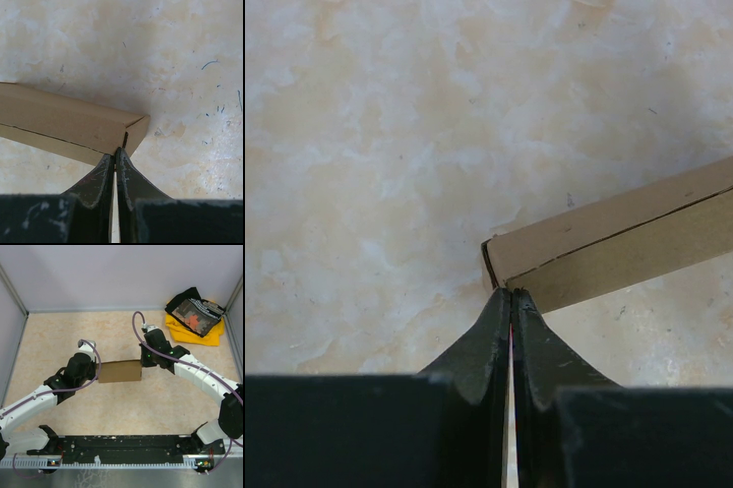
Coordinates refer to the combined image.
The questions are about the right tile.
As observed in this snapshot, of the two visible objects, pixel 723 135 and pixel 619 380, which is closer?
pixel 619 380

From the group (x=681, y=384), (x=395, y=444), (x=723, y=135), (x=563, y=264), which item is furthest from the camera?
(x=723, y=135)

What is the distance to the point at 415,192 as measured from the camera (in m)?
0.299

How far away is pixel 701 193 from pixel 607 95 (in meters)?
0.178

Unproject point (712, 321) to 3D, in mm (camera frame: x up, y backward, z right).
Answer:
(-52, -284, 149)

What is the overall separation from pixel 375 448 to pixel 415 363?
261 millimetres

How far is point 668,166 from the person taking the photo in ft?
0.989

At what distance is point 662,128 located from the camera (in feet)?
1.004

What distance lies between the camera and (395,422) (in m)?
0.032

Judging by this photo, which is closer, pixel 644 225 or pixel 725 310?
pixel 644 225

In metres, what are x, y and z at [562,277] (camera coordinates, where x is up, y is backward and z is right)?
(-0.012, -0.152, 0.026)

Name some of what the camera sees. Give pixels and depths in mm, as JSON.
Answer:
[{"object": "box", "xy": [704, 219], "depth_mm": 153}]

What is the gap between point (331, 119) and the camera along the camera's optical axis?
1.008ft

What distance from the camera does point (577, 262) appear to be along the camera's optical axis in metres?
0.152

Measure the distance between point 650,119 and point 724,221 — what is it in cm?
17.5

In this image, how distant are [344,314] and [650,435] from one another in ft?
0.912

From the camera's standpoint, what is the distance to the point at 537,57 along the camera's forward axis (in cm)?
31.5

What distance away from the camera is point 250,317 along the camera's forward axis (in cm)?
28.6
